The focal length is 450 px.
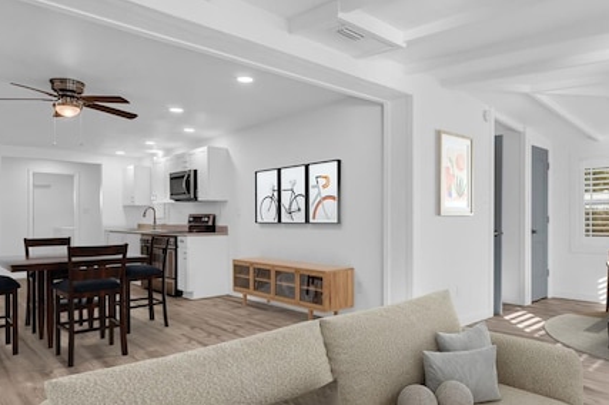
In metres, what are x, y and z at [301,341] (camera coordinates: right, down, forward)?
(-0.01, 0.49, 1.59)

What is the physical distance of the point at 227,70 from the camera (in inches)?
160

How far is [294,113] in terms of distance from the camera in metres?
5.74

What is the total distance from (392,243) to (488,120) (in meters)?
2.00

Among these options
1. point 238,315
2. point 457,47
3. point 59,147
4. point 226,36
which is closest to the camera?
point 226,36

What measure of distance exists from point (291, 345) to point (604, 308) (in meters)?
5.66

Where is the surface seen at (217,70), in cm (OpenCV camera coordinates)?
(-75, -114, 407)

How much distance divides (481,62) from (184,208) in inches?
222

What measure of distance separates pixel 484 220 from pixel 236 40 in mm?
3374

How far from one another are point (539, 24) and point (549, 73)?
3.64ft

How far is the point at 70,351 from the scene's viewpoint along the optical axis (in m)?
3.57

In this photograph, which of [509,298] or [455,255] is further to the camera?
[509,298]

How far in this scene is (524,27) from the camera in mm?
3216

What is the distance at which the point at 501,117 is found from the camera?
18.1 feet

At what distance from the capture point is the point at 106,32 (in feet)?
10.8

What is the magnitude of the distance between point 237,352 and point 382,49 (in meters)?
2.73

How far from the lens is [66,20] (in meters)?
3.10

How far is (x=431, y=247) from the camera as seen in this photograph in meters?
4.35

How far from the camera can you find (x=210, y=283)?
6664mm

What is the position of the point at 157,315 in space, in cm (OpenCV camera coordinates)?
(-172, 135, 543)

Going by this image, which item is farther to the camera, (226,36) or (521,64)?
(521,64)

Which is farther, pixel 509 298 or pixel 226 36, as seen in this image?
pixel 509 298

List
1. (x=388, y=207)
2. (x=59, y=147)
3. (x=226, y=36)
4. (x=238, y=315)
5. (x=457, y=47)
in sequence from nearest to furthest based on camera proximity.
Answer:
(x=226, y=36) → (x=457, y=47) → (x=388, y=207) → (x=238, y=315) → (x=59, y=147)
